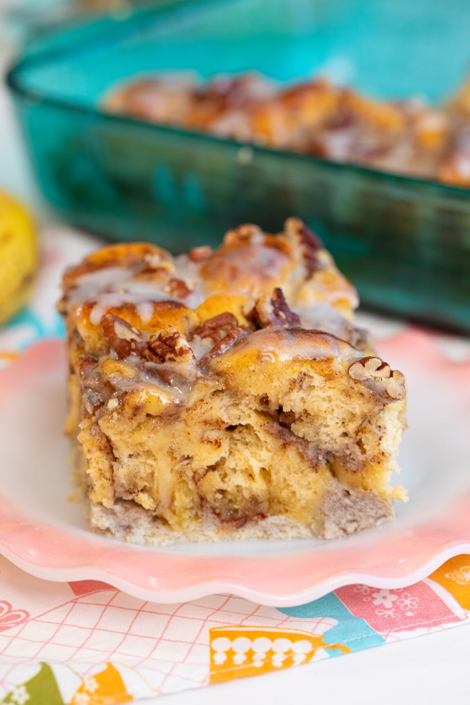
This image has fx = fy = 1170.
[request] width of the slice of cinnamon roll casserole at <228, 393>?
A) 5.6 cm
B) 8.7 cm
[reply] B) 8.7 cm
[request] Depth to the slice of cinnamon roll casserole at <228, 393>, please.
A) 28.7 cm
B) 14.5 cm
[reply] A) 28.7 cm
